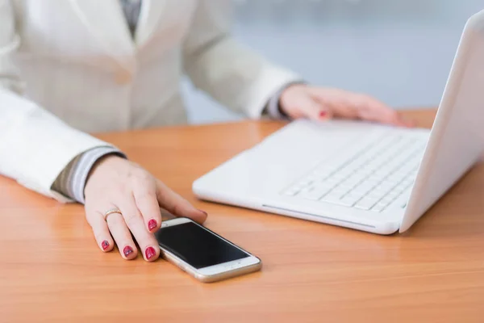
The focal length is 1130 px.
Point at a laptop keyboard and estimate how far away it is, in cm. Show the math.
Pixel: (365, 175)
Endpoints: (282, 193), (421, 157)
Apparent size = sqrt((421 - 282)**2 + (193 - 157)**2) = 144 px
True size ~ 18.1 cm
Depth = focal length * true size / apparent size = 1130 * 18.1 / 144 = 142.0 cm
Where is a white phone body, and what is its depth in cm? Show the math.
Pixel: (214, 269)
Endpoints: (158, 241), (259, 270)
Apparent size = sqrt((259 - 158)**2 + (270 - 241)**2) = 105 px
True size ~ 11.2 cm
Depth = focal length * true size / apparent size = 1130 * 11.2 / 105 = 120.5 cm
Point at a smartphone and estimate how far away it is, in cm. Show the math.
Pixel: (203, 251)
Endpoints: (156, 232), (256, 270)
Apparent size = sqrt((256 - 156)**2 + (270 - 232)**2) = 107 px
True size ~ 11.8 cm
Depth = focal length * true size / apparent size = 1130 * 11.8 / 107 = 124.6 cm
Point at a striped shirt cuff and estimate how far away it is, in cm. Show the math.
Pixel: (81, 172)
Endpoints: (58, 192), (108, 146)
Apparent size = sqrt((108 - 58)**2 + (192 - 146)**2) = 68 px
True size ~ 8.4 cm
Depth = focal length * true size / apparent size = 1130 * 8.4 / 68 = 139.6 cm
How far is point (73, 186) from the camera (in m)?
1.386
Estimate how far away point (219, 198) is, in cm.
138.6
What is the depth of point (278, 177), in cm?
143.2
